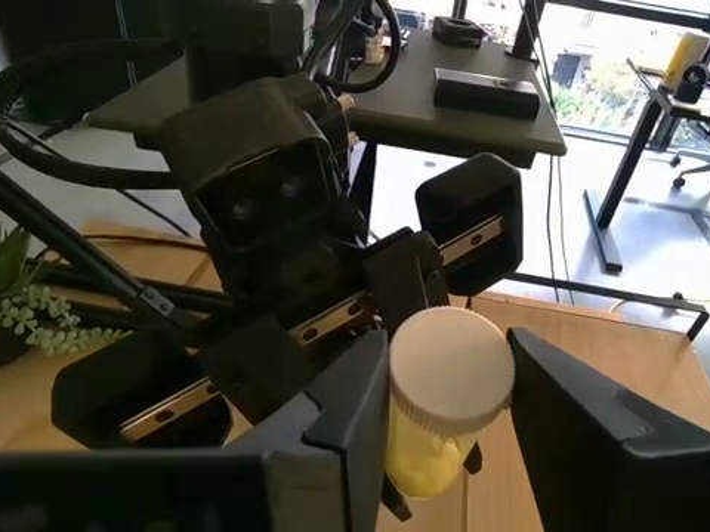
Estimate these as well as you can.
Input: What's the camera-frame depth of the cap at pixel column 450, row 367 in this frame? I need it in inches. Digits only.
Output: 3.8
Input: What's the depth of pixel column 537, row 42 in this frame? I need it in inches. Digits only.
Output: 41.4
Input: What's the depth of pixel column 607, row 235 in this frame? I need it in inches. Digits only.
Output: 91.6
